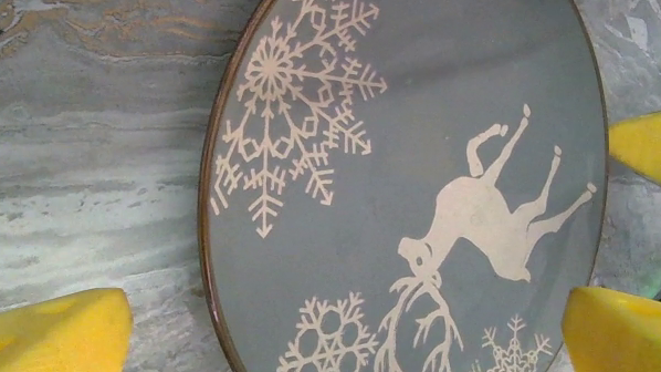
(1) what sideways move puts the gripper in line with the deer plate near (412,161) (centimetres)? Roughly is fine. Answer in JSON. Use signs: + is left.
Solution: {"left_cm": -3}
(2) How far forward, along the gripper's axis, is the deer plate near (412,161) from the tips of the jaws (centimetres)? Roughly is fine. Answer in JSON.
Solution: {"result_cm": 8}
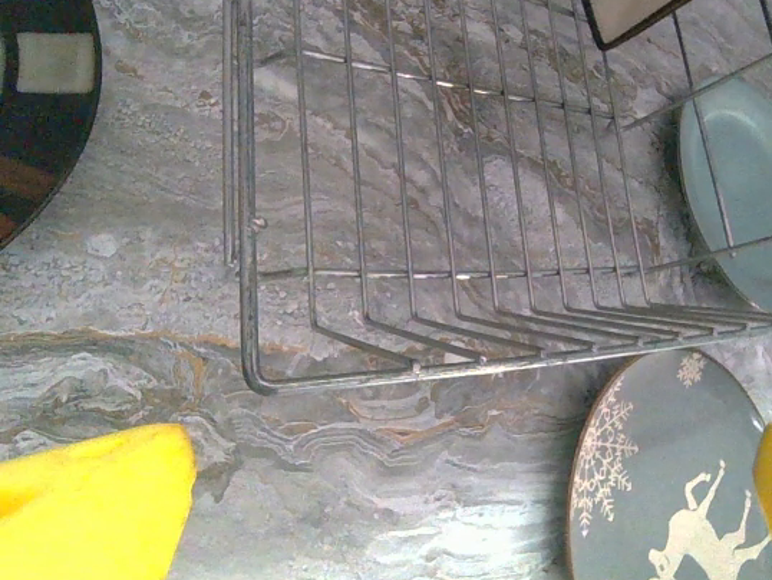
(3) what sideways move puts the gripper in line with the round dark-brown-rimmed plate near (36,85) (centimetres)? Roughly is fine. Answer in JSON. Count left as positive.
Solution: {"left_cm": 17}
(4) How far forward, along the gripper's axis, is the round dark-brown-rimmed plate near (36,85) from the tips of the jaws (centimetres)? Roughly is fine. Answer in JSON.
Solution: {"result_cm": 15}
